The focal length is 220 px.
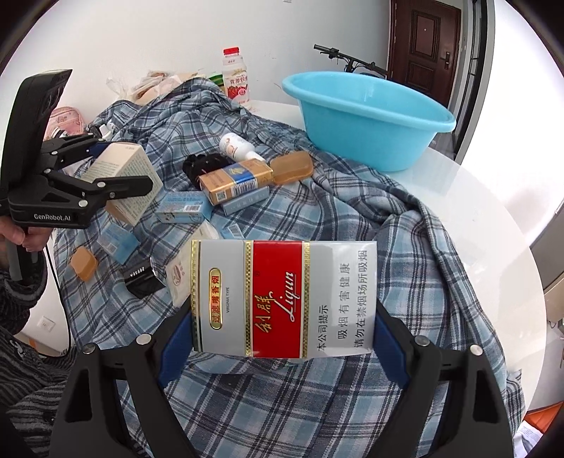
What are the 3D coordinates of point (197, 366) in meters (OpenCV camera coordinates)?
(-0.068, 0.108, 0.146)

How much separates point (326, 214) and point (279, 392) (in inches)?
7.54

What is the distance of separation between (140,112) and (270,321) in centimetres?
56.9

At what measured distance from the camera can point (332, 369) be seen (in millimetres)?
155

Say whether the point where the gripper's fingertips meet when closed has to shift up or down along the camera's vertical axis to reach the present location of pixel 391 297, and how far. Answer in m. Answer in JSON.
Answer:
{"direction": "down", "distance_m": 0.020}

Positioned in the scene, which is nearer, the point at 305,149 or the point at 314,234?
the point at 314,234

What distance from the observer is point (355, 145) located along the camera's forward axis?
27.2 centimetres

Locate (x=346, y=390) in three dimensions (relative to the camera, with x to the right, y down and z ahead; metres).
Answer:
(0.055, 0.129, 0.142)

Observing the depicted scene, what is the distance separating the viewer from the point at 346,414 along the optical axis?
12.8 centimetres

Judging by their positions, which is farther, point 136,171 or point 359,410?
point 136,171

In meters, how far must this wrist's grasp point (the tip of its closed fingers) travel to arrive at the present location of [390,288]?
0.111

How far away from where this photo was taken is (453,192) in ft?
0.935

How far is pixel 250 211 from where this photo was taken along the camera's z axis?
0.900 feet

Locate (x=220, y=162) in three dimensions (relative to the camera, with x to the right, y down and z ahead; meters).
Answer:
(-0.087, -0.108, 0.295)

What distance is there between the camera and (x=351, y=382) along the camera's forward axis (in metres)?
0.145

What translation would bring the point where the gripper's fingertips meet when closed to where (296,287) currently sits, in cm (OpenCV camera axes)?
(0.6, -1.5, -3.9)

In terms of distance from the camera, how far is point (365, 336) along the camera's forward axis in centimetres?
8.8

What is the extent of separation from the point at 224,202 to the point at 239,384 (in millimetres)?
201

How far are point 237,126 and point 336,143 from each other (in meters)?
0.238

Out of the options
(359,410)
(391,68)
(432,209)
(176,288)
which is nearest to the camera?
(359,410)

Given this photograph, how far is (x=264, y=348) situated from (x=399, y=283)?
149 mm

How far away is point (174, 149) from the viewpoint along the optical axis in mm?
325

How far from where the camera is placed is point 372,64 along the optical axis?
934 mm

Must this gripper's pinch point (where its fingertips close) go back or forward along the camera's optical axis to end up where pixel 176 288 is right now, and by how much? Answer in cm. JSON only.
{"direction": "forward", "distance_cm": 5.6}

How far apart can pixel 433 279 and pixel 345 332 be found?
0.151 m

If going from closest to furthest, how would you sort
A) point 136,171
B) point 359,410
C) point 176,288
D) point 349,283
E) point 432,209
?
point 349,283 < point 359,410 < point 136,171 < point 176,288 < point 432,209

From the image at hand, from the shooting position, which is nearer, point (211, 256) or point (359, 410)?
point (211, 256)
